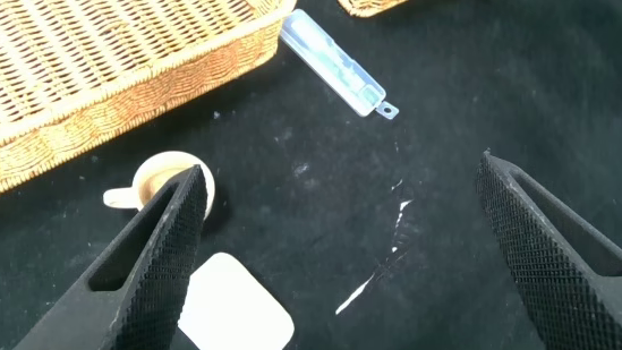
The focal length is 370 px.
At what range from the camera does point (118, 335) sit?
66mm

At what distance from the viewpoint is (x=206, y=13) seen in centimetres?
34.1

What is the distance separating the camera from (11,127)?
0.210 m

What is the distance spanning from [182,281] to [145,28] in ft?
0.944

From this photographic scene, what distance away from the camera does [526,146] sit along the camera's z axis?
0.426 metres

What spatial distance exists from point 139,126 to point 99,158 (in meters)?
0.040

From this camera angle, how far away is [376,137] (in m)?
0.367

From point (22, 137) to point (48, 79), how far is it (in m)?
0.083

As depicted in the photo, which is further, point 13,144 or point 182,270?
point 13,144

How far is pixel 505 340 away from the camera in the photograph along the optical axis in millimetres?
340

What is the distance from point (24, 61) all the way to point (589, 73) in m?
0.645

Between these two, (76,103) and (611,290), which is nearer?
(611,290)

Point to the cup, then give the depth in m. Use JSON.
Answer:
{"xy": [153, 173], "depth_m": 0.264}

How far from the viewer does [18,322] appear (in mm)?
237

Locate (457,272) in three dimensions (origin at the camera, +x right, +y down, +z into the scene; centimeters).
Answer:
(14.0, 9.4, 34.8)

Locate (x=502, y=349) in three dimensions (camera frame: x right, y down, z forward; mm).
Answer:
(179, 164, 336)

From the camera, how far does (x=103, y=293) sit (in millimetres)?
72

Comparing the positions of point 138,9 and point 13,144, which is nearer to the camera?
point 13,144
